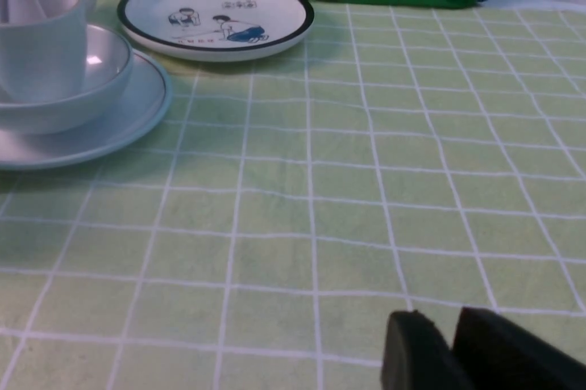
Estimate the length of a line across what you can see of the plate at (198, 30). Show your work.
Physical size ≈ 16.8 cm
Edge pixels: (124, 30), (308, 30)
Size in pixels = 308 - 124 = 184 px
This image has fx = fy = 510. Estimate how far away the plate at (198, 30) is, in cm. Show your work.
Distance = focal length · physical size / size in pixels = 510 · 16.8 / 184 = 46.6 cm
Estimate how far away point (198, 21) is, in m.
0.53
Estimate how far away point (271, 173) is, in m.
0.36
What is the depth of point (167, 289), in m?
0.28
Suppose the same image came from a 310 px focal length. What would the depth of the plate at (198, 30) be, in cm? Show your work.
Distance = focal length · physical size / size in pixels = 310 · 16.8 / 184 = 28.3 cm
